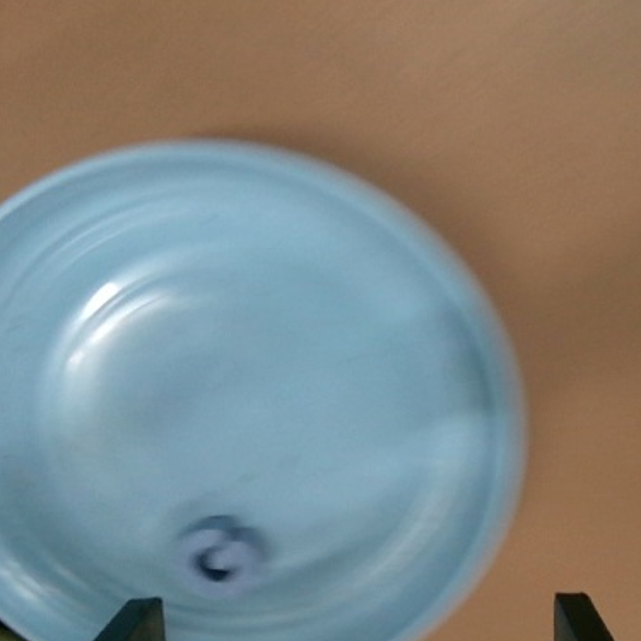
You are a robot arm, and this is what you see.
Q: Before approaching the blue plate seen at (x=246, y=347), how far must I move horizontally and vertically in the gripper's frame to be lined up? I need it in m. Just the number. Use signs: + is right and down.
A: [-0.042, -0.058]
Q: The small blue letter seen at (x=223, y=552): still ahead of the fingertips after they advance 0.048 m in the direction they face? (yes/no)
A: yes
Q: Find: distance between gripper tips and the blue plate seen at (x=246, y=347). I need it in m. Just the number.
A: 0.102
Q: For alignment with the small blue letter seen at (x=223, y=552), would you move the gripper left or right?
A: left
